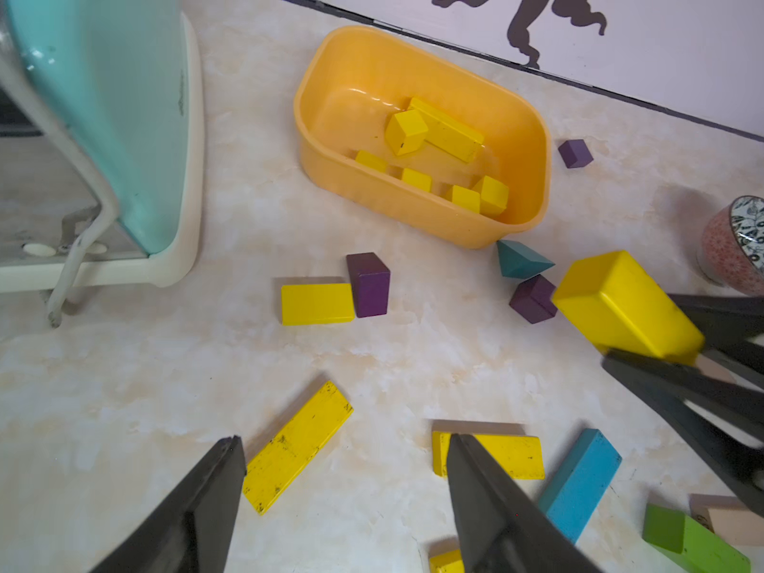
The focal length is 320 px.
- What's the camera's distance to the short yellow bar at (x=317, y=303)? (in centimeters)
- Roughly 26.8 cm.
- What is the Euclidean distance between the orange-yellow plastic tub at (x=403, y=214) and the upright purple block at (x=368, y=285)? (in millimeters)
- Roughly 78 mm.
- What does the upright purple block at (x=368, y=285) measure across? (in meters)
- Roughly 0.034 m.
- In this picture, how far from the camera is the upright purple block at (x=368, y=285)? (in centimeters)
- Roughly 27.4 cm.
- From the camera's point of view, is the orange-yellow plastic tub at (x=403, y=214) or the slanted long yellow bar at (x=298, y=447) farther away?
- The orange-yellow plastic tub.
